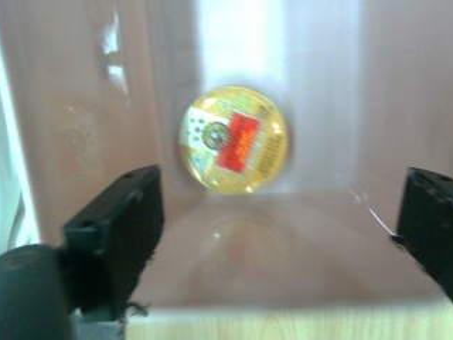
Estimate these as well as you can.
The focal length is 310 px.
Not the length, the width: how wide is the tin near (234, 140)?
Something like 7.2 centimetres.
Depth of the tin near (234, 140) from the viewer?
I'd say 20.5 centimetres.
